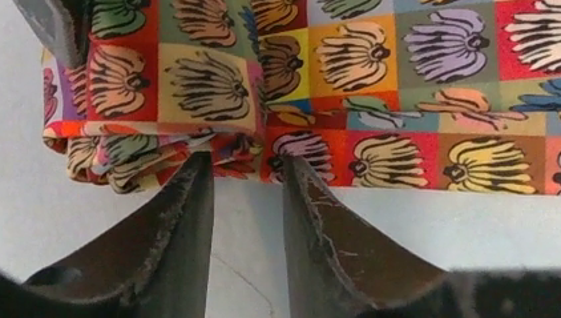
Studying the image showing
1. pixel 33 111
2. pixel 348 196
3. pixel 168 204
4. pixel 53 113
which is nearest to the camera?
pixel 168 204

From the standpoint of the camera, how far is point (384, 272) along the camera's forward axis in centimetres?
7.8

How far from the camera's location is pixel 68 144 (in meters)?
0.14

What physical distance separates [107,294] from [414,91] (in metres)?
0.10

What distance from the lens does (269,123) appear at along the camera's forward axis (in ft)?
0.50

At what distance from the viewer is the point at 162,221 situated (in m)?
0.10

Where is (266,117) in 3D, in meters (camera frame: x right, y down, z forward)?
(-0.004, -0.011, 0.151)

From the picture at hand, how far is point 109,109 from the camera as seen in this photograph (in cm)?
12.0

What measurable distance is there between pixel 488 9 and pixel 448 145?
0.107 ft

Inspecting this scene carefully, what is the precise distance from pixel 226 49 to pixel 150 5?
0.02 metres

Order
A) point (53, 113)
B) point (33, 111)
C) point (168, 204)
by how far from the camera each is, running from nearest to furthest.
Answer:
point (168, 204), point (53, 113), point (33, 111)

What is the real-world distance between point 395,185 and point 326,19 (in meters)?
0.05

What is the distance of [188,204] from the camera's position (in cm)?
11.1

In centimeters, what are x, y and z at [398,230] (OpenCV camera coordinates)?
(2.9, 1.8, 14.7)

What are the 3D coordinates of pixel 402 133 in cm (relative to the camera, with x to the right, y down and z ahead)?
(2.9, -0.6, 14.1)

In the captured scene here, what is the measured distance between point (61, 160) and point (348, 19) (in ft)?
0.35

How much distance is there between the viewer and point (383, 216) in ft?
0.49

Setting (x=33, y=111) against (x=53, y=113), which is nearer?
(x=53, y=113)

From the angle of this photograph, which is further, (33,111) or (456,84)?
(33,111)

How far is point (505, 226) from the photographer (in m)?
0.14

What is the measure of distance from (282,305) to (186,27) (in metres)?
0.08

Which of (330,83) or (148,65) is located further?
(330,83)

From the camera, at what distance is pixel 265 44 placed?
0.509ft
